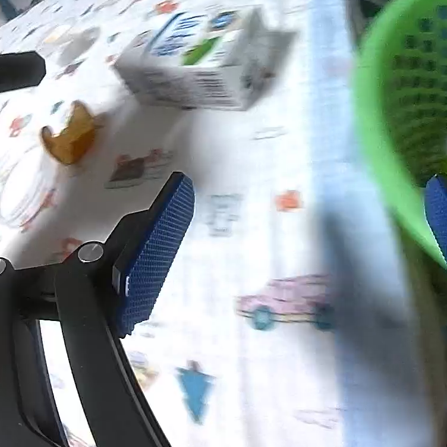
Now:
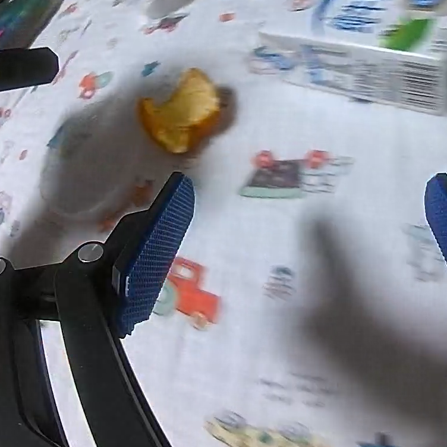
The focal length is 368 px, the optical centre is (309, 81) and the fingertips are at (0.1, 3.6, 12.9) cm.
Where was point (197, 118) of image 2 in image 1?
[77, 139]
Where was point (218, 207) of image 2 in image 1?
[91, 199]
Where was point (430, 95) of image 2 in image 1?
[227, 95]
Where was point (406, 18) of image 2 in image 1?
[203, 39]
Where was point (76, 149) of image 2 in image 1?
[8, 176]
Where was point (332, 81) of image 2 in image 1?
[166, 96]
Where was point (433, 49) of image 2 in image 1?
[212, 59]
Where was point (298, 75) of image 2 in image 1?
[145, 96]
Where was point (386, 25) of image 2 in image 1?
[188, 47]
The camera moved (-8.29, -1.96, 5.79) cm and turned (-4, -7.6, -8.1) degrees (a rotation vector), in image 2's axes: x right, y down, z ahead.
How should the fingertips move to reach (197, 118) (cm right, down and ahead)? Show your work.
Match in image 1: (77, 139)
Lens distortion: too large to triangulate
Depth by eye ≈ 20.8 cm
Right of the camera ≈ -6.6 cm
Down from the camera ≈ 2.2 cm
Offset = (right, down, depth) − fingertips = (-6.6, 2.2, 20.8) − (0.1, 3.6, 12.9) = (-6.7, -1.4, 7.9) cm
Between the fingers? no
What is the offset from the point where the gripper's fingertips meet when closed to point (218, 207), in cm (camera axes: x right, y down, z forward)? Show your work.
Match in image 1: (91, 199)
Lens distortion: too large to triangulate
Depth by eye ≈ 18.2 cm
Right of the camera ≈ -4.8 cm
Down from the camera ≈ 6.7 cm
Offset = (right, down, depth) − fingertips = (-4.8, 6.7, 18.2) − (0.1, 3.6, 12.9) = (-4.9, 3.1, 5.3) cm
Between the fingers? no
